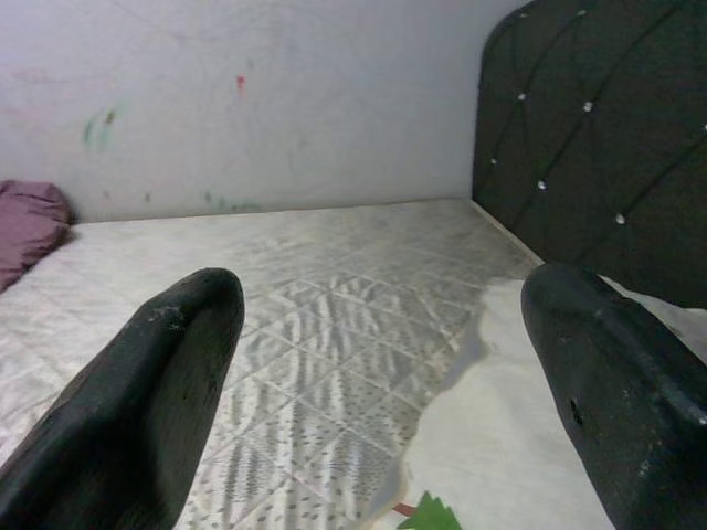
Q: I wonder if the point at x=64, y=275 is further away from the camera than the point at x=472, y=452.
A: yes
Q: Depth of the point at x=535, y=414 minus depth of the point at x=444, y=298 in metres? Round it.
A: -0.46
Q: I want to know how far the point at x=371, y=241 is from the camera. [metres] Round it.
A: 1.09
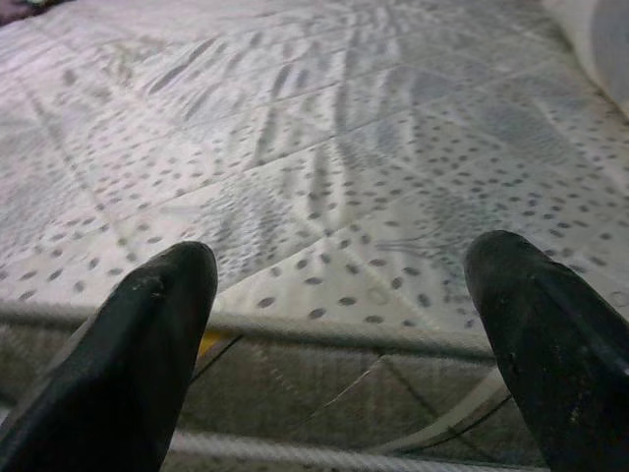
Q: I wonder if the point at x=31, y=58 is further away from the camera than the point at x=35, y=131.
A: yes
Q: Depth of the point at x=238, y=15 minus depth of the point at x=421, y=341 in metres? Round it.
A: 0.51
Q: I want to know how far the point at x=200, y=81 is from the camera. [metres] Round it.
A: 0.45
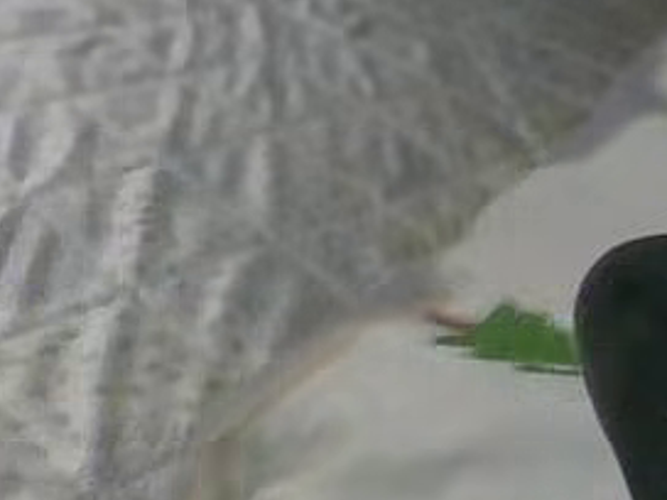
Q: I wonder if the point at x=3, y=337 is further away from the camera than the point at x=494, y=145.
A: no
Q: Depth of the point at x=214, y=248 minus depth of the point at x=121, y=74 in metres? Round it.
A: -0.14
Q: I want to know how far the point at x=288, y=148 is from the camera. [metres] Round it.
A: 0.64
